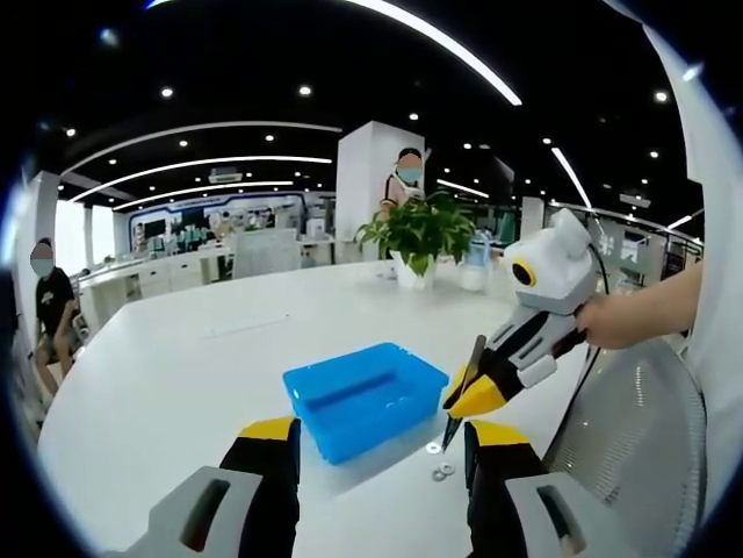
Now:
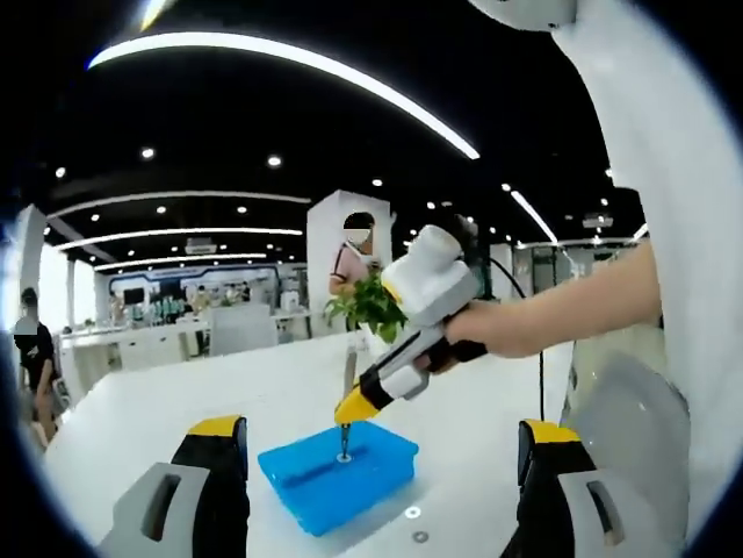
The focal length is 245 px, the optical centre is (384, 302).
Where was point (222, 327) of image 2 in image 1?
[245, 252]
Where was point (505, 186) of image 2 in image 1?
[546, 140]
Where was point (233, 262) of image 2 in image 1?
[259, 189]
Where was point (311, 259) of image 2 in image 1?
[339, 189]
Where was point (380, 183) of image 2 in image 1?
[416, 117]
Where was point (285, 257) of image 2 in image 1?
[312, 185]
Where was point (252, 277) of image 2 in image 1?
[277, 204]
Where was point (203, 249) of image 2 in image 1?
[228, 178]
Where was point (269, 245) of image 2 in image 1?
[297, 173]
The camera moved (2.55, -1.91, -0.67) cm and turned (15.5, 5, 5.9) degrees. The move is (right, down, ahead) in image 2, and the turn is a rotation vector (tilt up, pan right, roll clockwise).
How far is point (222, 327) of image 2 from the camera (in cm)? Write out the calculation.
Same point in image 1: (245, 252)
Lens distortion: too large to triangulate
Depth ≈ 137.0 cm
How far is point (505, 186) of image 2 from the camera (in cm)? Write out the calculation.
Same point in image 1: (546, 140)
Lens distortion: too large to triangulate
Depth ≈ 303.0 cm
